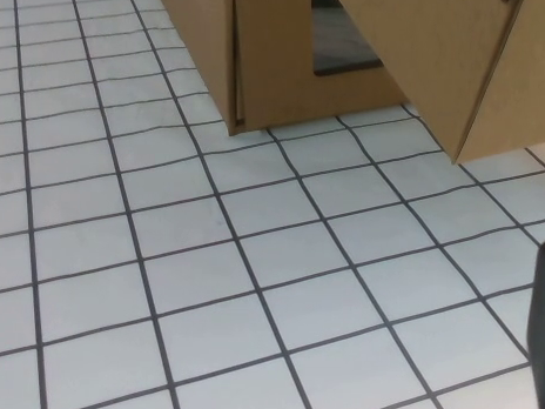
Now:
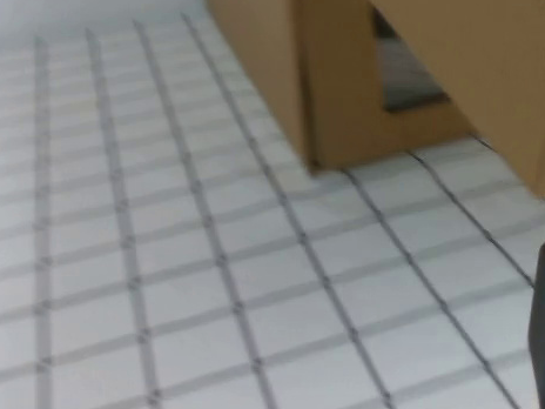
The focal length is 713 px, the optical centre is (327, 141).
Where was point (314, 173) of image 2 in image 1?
[236, 132]
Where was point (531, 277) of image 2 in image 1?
[441, 242]
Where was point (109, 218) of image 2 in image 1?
[15, 166]
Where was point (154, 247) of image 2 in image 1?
[62, 197]
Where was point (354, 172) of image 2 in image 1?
[277, 132]
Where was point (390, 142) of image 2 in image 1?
[316, 105]
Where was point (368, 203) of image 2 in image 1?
[288, 164]
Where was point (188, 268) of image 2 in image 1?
[96, 220]
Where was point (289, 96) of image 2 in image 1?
[214, 52]
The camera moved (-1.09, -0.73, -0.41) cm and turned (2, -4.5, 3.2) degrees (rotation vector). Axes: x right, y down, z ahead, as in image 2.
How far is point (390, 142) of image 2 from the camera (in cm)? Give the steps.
Match in image 1: (316, 105)
Lens distortion: small
Corrected for the turn = (316, 105) rotated by (-2, 4.5, -3.2) degrees = (371, 129)
Parallax in x = 371 - 390 = -19 px
Pixels from centre = 371 - 327 = 44 px
Depth = (focal length * move right - pixels from centre * move ahead) / parallax = (713 * (-1.09) - 44 * (-0.41)) / (-19) = (-777.17 - (-18.04)) / (-19) = -759.13 / (-19) = 40.0 cm
